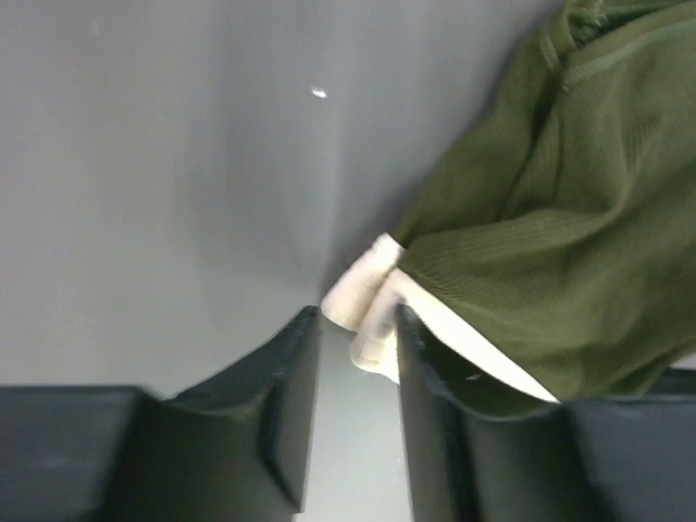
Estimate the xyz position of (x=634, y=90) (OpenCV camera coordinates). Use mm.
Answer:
(91, -55, 136)

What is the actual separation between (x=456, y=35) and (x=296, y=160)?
0.066 metres

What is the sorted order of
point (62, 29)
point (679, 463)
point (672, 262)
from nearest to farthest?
point (679, 463), point (62, 29), point (672, 262)

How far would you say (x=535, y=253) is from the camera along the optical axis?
0.136m

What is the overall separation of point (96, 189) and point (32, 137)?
0.023 meters

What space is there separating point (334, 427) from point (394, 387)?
1.22 inches

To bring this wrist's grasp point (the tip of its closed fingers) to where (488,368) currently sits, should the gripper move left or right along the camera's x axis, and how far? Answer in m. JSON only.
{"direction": "right", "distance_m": 0.046}

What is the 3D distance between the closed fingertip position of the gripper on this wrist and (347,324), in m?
0.014

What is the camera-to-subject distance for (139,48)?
12.8 cm

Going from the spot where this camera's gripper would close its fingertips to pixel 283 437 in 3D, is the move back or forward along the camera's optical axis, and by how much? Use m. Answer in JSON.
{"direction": "back", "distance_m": 0.067}

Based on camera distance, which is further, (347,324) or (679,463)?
(347,324)

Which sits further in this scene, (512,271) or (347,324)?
(347,324)

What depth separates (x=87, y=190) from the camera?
139 millimetres

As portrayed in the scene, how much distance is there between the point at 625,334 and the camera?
0.156 meters

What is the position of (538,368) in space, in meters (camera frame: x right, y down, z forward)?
(0.067, 0.039, 0.153)

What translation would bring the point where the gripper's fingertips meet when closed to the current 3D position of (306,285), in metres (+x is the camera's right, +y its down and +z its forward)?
(-0.019, -0.010, 0.009)

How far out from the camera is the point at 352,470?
0.187 metres

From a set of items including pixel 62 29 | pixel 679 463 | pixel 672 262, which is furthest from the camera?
pixel 672 262

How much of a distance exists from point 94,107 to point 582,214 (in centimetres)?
15.7

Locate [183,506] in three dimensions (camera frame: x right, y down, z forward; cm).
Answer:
(-1.9, 2.7, 4.6)

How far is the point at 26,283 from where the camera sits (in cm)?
14.6

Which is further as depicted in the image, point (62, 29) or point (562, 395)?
point (562, 395)

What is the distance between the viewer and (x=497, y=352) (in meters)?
0.146

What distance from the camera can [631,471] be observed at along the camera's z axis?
0.030 m

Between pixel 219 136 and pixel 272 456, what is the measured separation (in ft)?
0.340

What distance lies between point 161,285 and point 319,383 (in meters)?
0.071

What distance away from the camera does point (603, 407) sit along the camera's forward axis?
0.108ft
